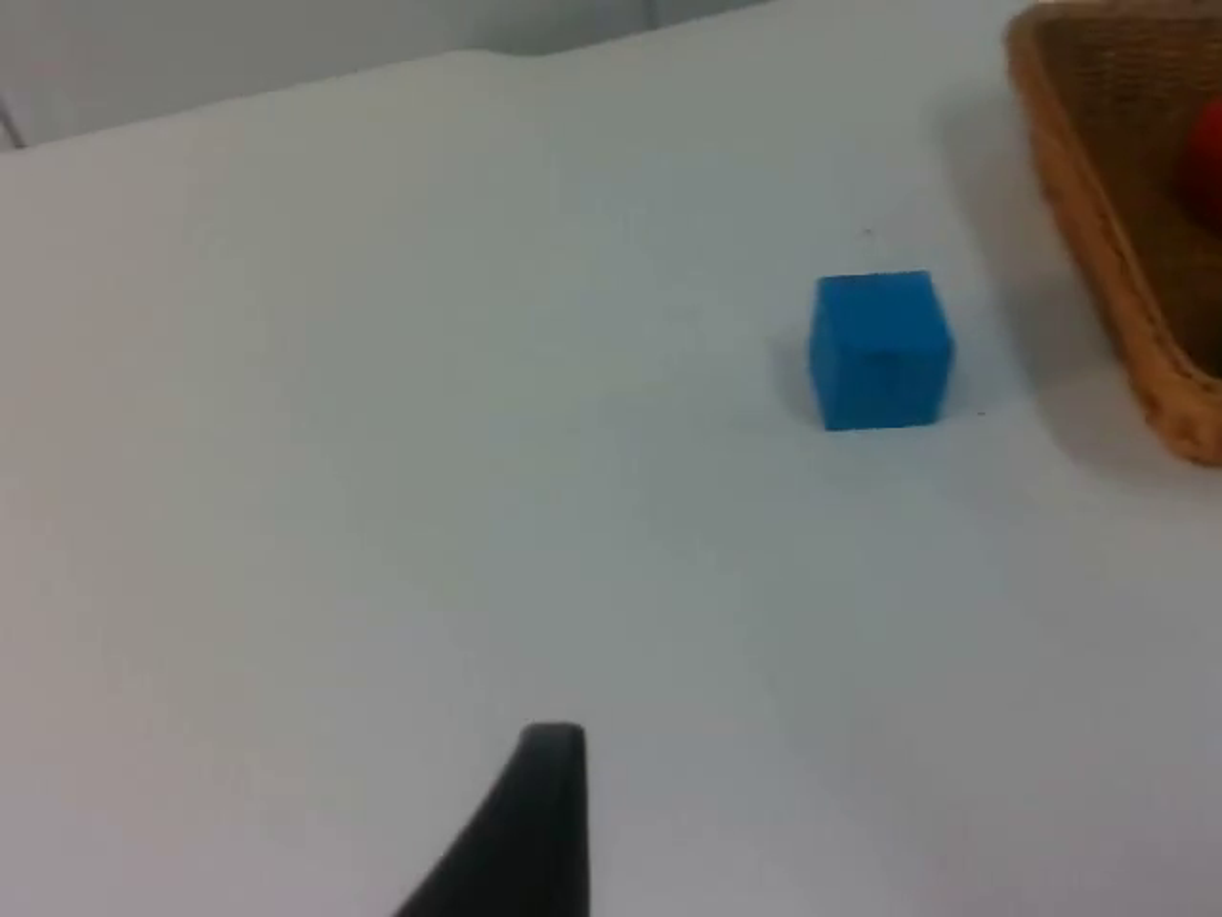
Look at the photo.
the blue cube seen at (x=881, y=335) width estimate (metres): 0.066
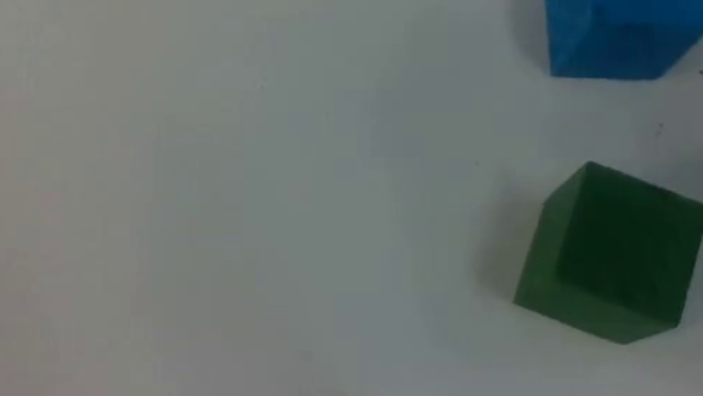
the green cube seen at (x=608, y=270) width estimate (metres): 0.063
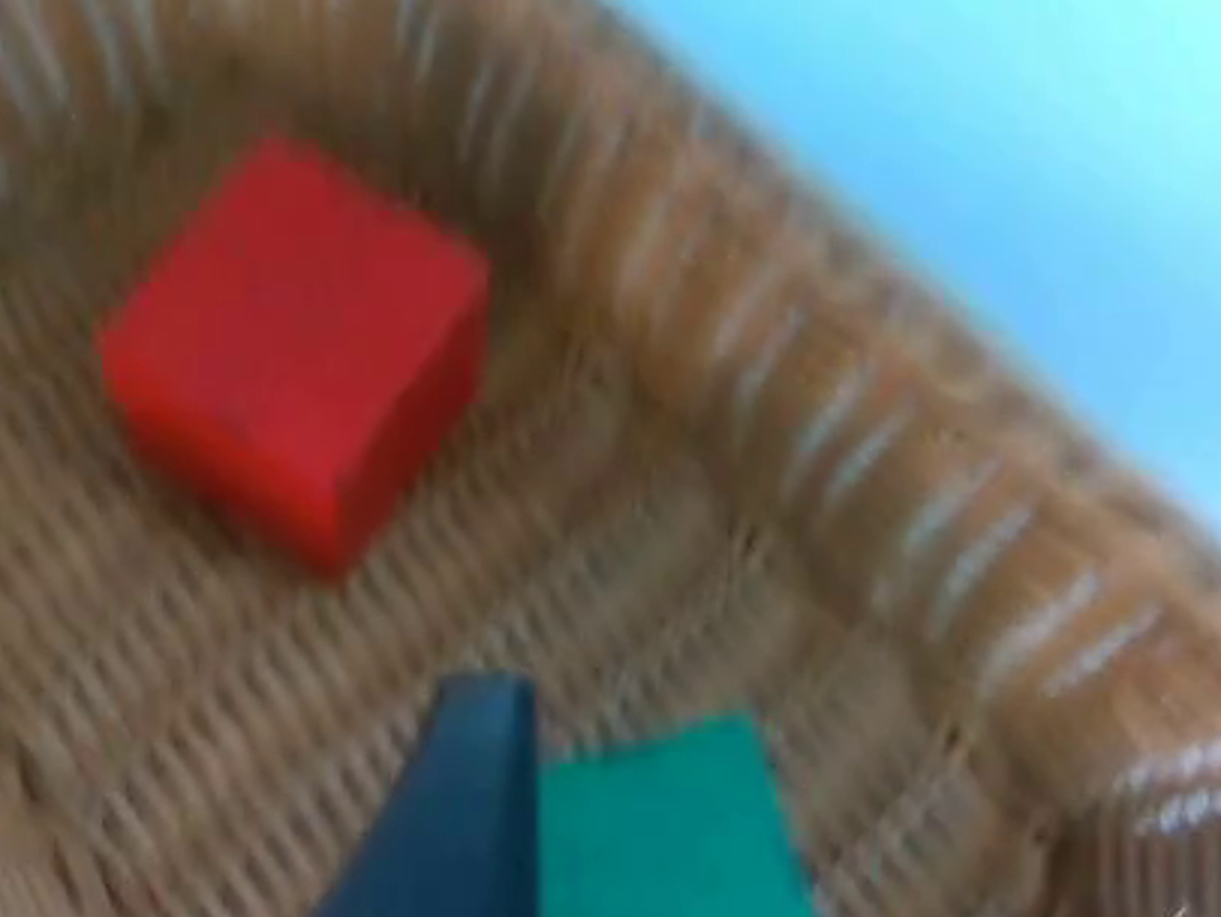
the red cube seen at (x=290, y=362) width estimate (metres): 0.062
